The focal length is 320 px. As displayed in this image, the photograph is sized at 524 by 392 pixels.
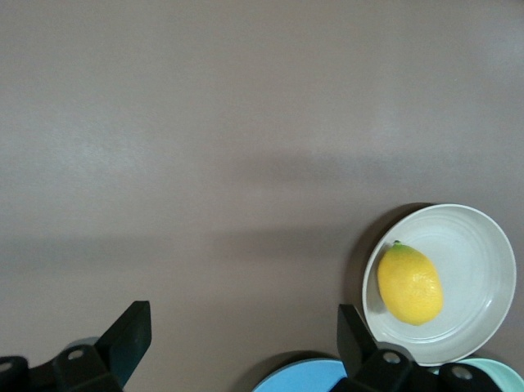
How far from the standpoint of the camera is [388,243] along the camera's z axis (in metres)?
0.365

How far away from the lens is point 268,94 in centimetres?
34.1

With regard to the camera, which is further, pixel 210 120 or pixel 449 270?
pixel 449 270

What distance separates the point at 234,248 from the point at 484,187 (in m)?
0.318

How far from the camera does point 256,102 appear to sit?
340 millimetres

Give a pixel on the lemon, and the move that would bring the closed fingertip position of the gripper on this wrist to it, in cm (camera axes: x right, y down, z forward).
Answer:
[409, 285], offset (15.8, 2.6, 15.7)

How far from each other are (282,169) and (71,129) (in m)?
0.220

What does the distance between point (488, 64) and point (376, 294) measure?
303 mm

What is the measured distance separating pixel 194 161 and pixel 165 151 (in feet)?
0.102

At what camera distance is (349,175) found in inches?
14.33

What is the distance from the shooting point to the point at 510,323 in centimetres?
41.9

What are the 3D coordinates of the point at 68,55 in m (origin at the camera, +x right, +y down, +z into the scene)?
(-0.192, -0.142, 0.308)

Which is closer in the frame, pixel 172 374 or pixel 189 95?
pixel 189 95

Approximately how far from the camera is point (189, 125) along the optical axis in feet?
1.090

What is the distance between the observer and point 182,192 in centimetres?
33.9

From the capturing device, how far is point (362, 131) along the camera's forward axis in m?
0.360

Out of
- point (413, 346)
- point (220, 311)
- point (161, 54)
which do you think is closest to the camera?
point (161, 54)

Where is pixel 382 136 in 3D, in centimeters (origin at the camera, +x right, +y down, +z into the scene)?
(13.6, -7.3, 36.5)
